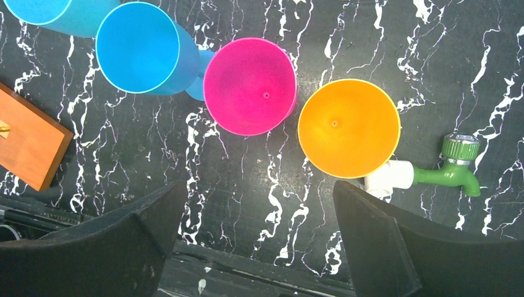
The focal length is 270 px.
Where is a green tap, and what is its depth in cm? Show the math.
Position in the image: (453, 176)
Endpoints: (445, 185), (455, 133)
Size in pixels = sqrt((455 - 445)^2 + (185 - 133)^2) = 53 px
Actual size: about 6.9 cm
Depth = focal length * actual size / size in pixels = 270 * 6.9 / 53 = 35.2 cm
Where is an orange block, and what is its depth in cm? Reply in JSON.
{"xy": [35, 142], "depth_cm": 44.4}
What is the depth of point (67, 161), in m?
0.465
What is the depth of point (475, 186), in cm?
34.6
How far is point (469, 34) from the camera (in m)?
0.342
